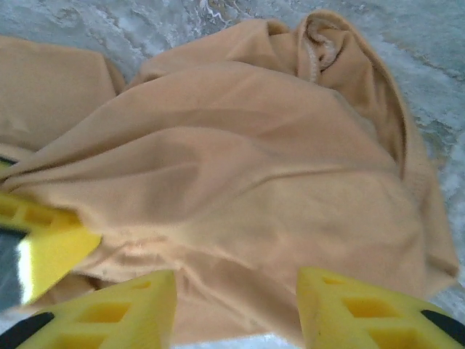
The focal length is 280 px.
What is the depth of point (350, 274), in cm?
13.1
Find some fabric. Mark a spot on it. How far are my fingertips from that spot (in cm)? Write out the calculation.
Where the fingertips would meet: at (236, 282), depth ≈ 9.3 cm
Fabric: at (253, 167), depth ≈ 11.7 cm
Ahead = object depth - fingertip depth = 11.7 - 9.3 = 2.4 cm
Right of the fingertips ≈ 0.7 cm
Down from the fingertips ≈ -3.8 cm
Straight-line distance = sqrt(ahead^2 + right^2 + down^2) = sqrt(2.4^2 + 0.7^2 + (-3.8)^2) = 4.5 cm
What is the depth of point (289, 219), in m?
0.130
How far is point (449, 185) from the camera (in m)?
0.174
